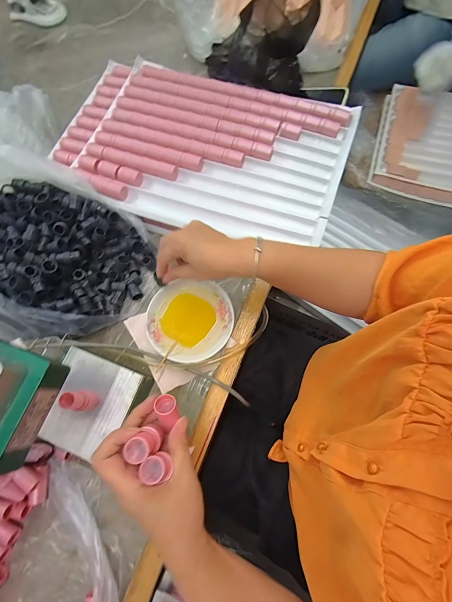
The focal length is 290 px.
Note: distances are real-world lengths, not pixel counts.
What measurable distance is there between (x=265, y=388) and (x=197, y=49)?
29.19 inches

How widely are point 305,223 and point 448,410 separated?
323 mm

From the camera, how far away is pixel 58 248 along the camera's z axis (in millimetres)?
464

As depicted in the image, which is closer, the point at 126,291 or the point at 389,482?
the point at 389,482

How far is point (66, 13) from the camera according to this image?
0.773 m

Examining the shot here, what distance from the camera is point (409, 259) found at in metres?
0.316

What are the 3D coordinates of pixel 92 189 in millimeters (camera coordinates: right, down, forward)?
(-220, -183, 482)

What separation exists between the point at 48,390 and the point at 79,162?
16.47 inches

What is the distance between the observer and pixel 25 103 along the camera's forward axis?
54.5cm

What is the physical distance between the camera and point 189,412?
1.451 feet

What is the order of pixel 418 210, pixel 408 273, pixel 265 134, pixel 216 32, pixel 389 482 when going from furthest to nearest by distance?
1. pixel 418 210
2. pixel 216 32
3. pixel 265 134
4. pixel 408 273
5. pixel 389 482

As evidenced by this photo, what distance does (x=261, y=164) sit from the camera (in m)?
0.501

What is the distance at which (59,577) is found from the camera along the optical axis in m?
0.376

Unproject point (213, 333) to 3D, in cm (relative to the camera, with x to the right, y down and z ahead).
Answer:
(-2.0, 5.0, 45.4)

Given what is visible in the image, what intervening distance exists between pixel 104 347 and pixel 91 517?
22.4 cm

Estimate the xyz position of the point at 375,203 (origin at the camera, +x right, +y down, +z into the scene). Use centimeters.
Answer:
(42.9, -28.0, 83.8)

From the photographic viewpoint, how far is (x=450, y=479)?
18.8 centimetres

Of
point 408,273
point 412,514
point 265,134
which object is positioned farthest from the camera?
point 265,134

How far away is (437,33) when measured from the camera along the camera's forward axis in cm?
79.7

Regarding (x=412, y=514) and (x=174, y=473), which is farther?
(x=174, y=473)

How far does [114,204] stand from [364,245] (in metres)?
0.684

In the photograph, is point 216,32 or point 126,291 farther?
point 216,32

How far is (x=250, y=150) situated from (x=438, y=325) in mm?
406
